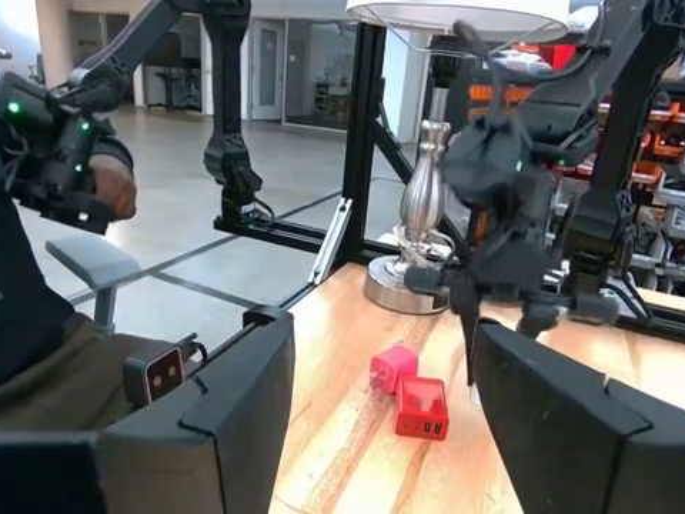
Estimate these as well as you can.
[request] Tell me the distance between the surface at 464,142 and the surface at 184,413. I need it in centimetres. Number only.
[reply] 34.9
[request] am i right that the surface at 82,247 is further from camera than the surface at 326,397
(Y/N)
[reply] Y
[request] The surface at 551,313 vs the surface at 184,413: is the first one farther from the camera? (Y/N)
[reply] Y
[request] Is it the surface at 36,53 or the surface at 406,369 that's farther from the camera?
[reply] surface at 36,53
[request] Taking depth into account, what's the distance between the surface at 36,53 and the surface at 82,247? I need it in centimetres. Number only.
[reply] 447.7
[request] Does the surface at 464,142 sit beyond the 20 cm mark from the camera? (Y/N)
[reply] Y
